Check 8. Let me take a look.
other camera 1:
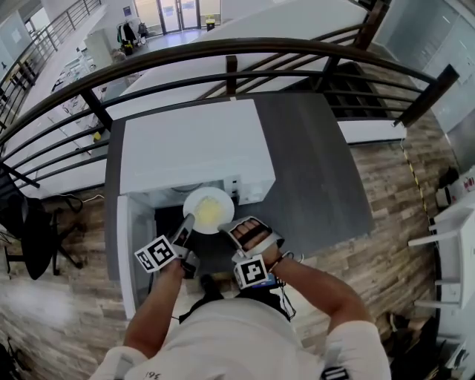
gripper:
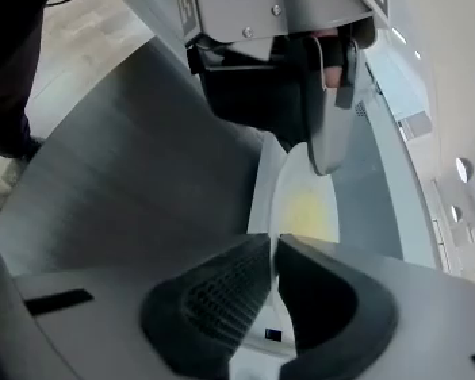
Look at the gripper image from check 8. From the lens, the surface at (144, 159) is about 26 cm away.
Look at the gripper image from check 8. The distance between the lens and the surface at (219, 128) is 36 cm.
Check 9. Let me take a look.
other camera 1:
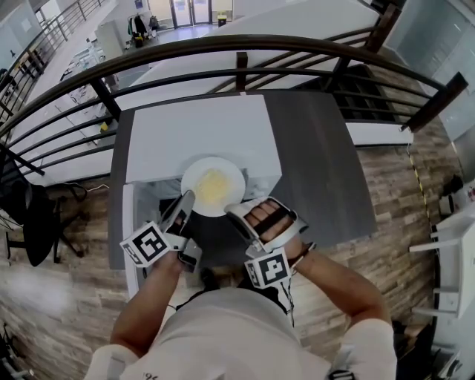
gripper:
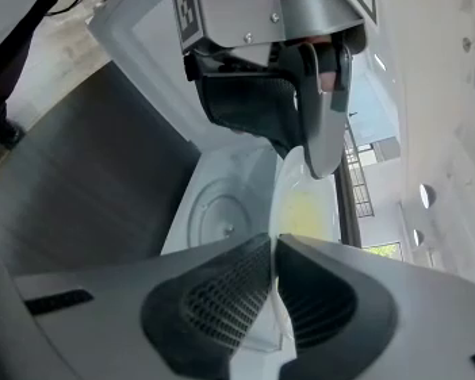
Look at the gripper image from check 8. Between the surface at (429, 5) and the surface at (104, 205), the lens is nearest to the surface at (104, 205).
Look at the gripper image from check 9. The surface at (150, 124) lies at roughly 40 cm from the camera.
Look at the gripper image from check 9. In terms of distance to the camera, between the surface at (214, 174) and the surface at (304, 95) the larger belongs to the surface at (214, 174).
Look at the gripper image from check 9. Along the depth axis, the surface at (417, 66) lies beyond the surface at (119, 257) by 184 cm.
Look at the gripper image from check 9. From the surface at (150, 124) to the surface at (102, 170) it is 14 cm.
